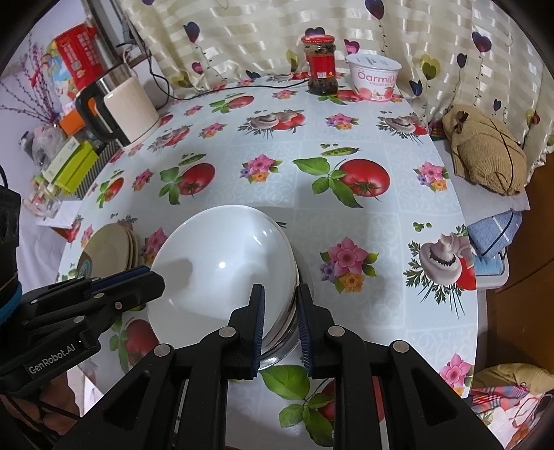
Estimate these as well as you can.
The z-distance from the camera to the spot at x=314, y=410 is 14.0 centimetres.
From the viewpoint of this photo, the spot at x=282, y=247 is 13.2 centimetres away.
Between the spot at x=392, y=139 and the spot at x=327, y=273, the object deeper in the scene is the spot at x=392, y=139.
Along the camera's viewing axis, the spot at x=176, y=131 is 41.8 centimetres out.
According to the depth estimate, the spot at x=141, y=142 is 44.4 centimetres from the camera.
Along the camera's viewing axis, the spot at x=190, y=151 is 35.2 centimetres out.
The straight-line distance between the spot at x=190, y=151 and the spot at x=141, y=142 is 23.6 centimetres.
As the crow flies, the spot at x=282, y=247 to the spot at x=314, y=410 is 15.1 centimetres.
